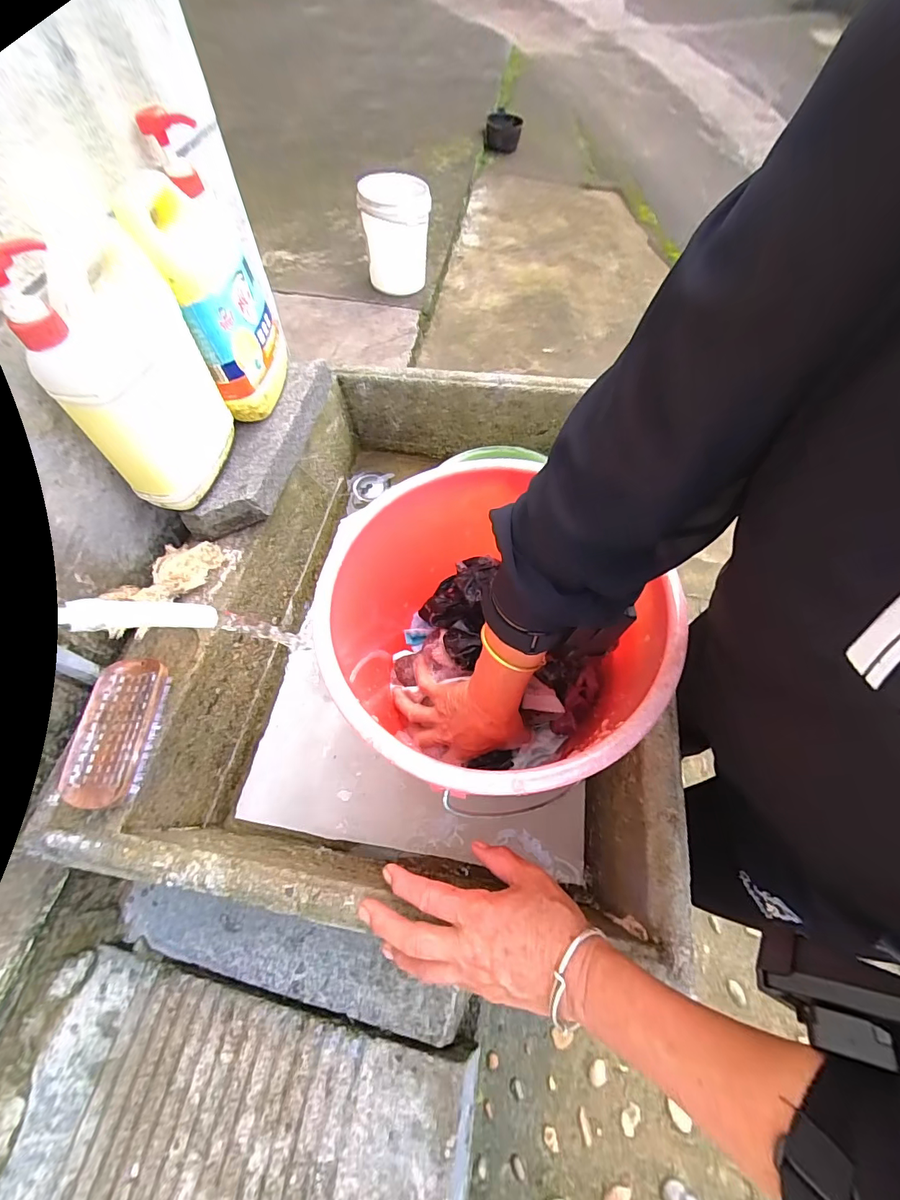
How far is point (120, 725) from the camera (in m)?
0.39
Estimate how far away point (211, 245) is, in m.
0.44
